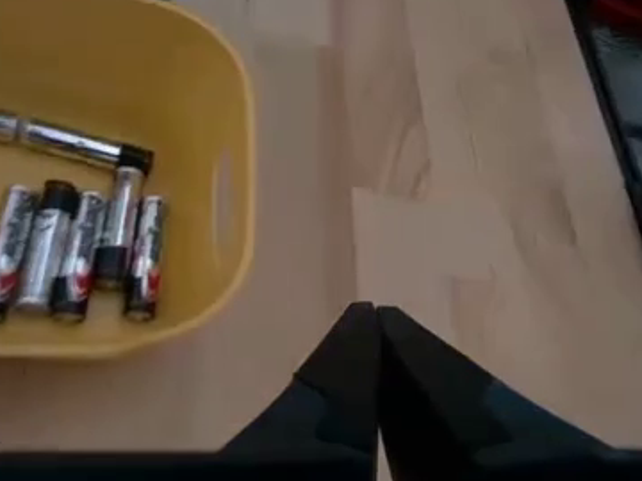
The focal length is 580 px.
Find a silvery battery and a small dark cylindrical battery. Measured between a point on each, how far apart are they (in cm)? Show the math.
Silvery battery: pixel (115, 246), depth ≈ 18.9 cm
Small dark cylindrical battery: pixel (59, 195), depth ≈ 18.9 cm
Gap across the image ≈ 2.5 cm
Depth gap = 18.9 - 18.9 = 0.0 cm
Distance = √(gap across the image² + depth gap²) = √(2.5² + 0.0²) = 2.5 cm
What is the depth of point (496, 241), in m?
0.285
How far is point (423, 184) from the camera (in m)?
0.279
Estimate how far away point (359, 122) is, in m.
0.279
